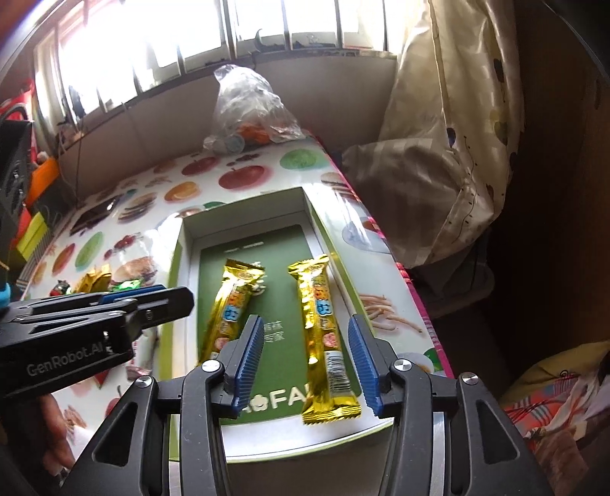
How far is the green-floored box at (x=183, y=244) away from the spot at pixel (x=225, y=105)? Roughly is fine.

34cm

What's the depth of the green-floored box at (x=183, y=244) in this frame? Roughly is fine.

23cm

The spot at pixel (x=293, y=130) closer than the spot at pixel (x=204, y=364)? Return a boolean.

false

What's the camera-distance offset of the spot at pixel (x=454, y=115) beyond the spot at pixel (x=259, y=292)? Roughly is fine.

14cm

